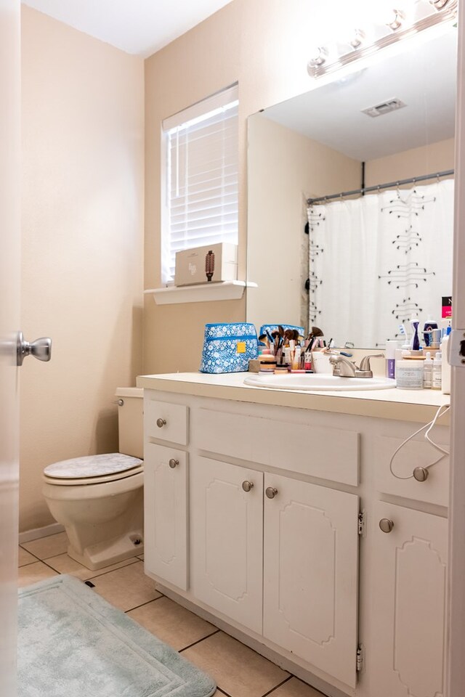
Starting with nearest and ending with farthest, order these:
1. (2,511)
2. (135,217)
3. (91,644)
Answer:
1. (2,511)
2. (91,644)
3. (135,217)

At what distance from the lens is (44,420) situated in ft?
8.18

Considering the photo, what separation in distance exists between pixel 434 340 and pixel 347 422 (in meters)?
0.50

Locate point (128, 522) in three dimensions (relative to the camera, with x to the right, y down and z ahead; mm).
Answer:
(-470, 790, 2283)

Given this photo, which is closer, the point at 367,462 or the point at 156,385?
the point at 367,462

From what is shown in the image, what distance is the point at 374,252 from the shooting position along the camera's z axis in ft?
6.09

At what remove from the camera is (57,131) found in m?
2.49

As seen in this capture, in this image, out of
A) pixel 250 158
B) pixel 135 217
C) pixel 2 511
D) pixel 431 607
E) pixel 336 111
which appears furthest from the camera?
pixel 135 217

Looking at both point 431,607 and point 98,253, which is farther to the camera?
point 98,253

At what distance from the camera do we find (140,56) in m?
2.82

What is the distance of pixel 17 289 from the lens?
3.09 ft

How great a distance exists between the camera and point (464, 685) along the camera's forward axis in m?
0.61

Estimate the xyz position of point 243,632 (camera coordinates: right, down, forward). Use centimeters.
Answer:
(3, 90, 160)

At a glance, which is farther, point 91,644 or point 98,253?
point 98,253

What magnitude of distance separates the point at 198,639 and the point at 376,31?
2.18 m

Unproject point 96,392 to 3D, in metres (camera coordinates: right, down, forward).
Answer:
(-0.72, 0.24, 2.69)

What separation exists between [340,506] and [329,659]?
0.40 metres

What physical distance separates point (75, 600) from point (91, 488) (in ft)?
1.32

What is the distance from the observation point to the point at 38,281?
2.44 metres

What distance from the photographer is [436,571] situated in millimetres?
1090

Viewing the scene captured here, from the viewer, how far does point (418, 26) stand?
66.7 inches

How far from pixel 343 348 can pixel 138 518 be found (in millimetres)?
1228

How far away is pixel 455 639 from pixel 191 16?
9.01 ft
